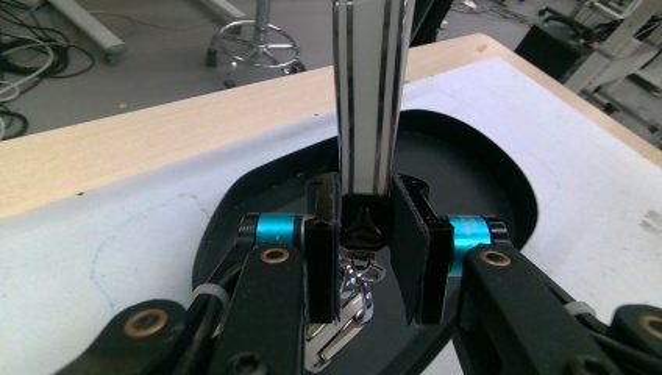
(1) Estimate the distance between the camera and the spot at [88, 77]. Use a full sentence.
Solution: The spot at [88, 77] has a depth from the camera of 119.8 cm.
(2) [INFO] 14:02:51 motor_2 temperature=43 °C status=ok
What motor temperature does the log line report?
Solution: 43 °C
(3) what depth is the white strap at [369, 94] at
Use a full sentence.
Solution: The camera is separated from the white strap at [369, 94] by 7.9 cm.
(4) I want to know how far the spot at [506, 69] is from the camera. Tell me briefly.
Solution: The spot at [506, 69] sits 53.0 cm from the camera.
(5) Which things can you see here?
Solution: Gripper, striped strap, metal clip, black tray, table, stool base, cables
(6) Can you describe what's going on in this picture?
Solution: A black two-fingered gripper is positioned around a pale striped strap with a metal clip at its lower end. Below it is a black tray on a table with a white surface and a wooden edge. Behind the table, the floor has cables, a wheeled stool base and other equipment.
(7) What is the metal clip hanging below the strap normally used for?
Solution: It is normally used to fasten something, such as keys or a badge, so it can be attached and removed easily.
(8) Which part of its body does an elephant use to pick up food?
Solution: An elephant uses its trunk to pick up food.
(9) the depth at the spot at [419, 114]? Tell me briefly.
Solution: The spot at [419, 114] sits 33.1 cm from the camera.
